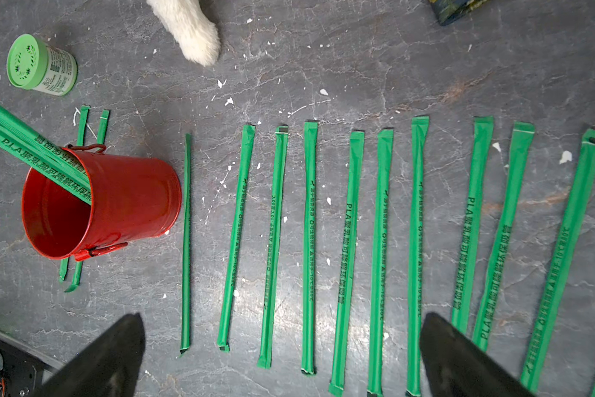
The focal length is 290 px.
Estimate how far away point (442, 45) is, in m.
0.265
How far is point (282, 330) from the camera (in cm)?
29.9
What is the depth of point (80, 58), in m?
0.420
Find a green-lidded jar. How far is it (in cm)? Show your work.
Position in the image: (41, 66)
Opposite edges: (36, 90), (47, 45)
Apparent size = √((47 - 36)² + (90 - 45)²) = 46 px
Actual size ≈ 5.8 cm
Depth = focal length · actual size / apparent size = 290 · 5.8 / 46 = 36.6 cm
